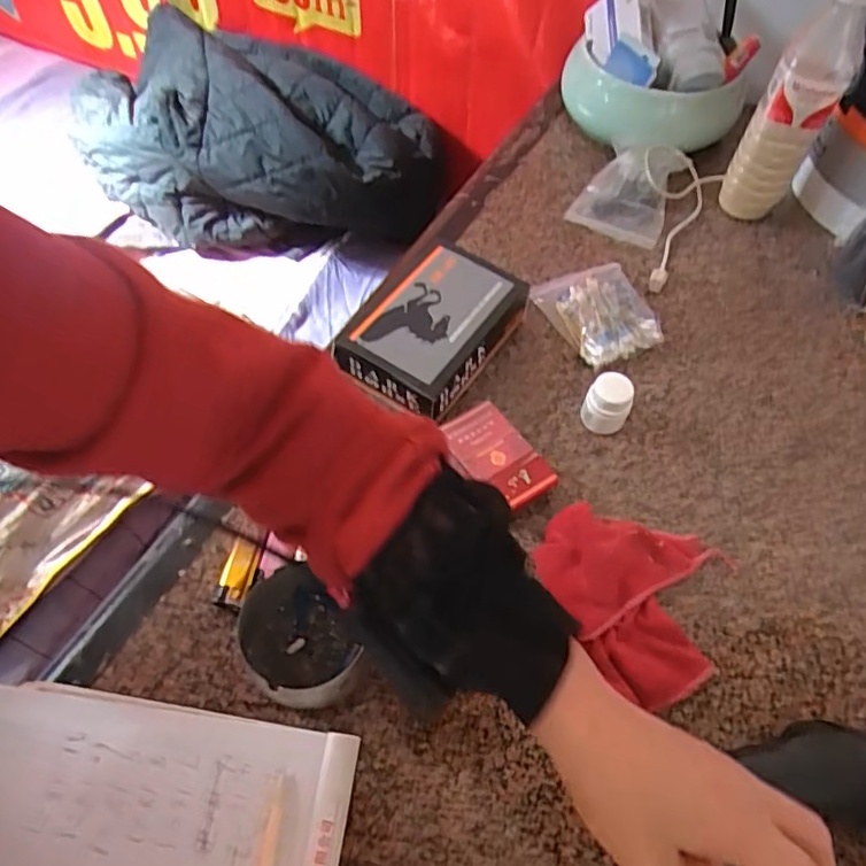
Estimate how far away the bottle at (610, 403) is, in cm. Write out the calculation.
Edge pixels: (621, 373), (594, 433)
Real span ≈ 5.6 cm
Span in the image = √((621 - 594)² + (433 - 373)²) = 66 px
Focal length ≈ 640 px
Depth = focal length · real span / span in the image = 640 · 5.6 / 66 = 54.3 cm
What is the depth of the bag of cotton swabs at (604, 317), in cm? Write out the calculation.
Edge pixels: (567, 274), (627, 358)
Real span ≈ 9.9 cm
Span in the image = √((627 - 567)² + (358 - 274)²) = 103 px
Depth = focal length · real span / span in the image = 640 · 9.9 / 103 = 61.5 cm
